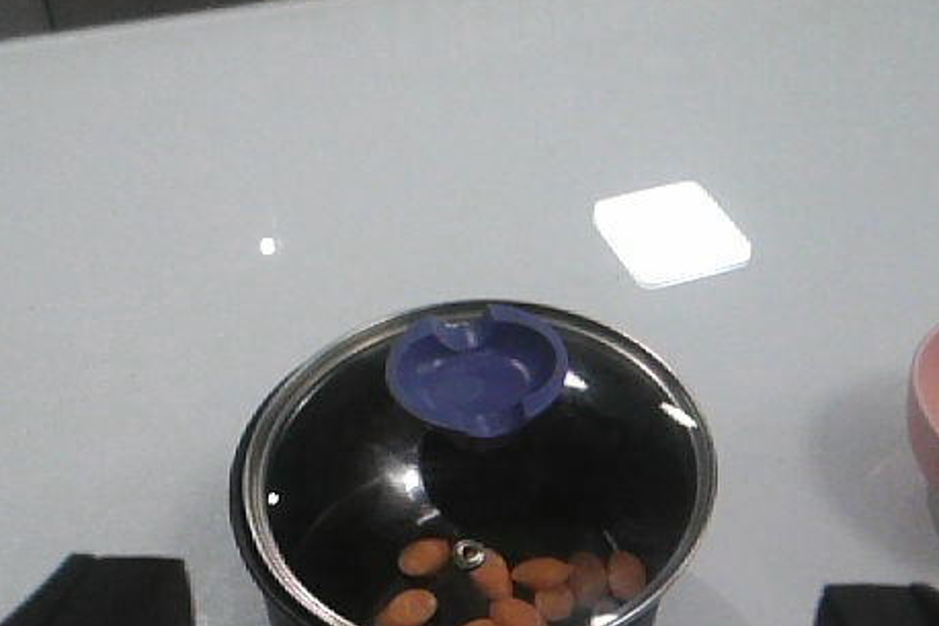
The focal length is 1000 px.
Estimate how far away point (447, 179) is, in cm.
64.1
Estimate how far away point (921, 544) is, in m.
0.452
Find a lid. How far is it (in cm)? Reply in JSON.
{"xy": [509, 532], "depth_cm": 42.8}
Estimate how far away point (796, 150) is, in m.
0.680
